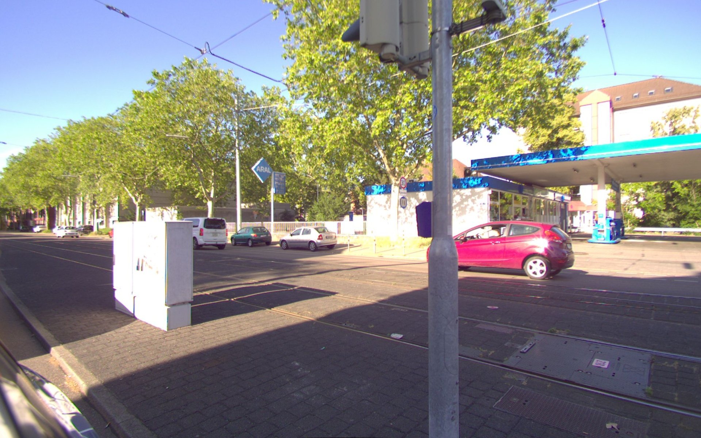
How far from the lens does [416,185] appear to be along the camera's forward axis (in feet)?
84.9

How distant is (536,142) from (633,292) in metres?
49.7

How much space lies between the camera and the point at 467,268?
390 inches

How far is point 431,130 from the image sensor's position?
185 centimetres

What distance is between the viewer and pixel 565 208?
1603 inches

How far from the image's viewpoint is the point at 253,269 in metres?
10.9

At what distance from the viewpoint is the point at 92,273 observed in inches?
415

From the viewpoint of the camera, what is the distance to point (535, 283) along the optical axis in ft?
26.9

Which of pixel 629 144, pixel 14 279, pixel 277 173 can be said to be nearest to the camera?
pixel 14 279

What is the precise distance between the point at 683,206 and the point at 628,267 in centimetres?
3470

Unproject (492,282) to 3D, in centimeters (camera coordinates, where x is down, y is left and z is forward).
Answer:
(141, -332, 820)

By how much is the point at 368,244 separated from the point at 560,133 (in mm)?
40104

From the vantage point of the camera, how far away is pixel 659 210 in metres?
42.7

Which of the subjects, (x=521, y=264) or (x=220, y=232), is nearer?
(x=521, y=264)

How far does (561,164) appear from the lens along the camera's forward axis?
21606mm

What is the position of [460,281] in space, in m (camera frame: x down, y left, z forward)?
(1.46, -2.71, 8.54)

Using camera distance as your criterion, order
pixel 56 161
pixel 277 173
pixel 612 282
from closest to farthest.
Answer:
1. pixel 612 282
2. pixel 277 173
3. pixel 56 161

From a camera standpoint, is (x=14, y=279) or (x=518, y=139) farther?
(x=518, y=139)

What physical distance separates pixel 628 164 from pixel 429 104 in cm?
2586

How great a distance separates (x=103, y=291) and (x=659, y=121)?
190 ft

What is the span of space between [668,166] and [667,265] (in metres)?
14.8

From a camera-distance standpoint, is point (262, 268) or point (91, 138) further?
point (91, 138)

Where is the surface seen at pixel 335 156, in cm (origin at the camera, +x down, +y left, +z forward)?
(-415, 67, 2553)
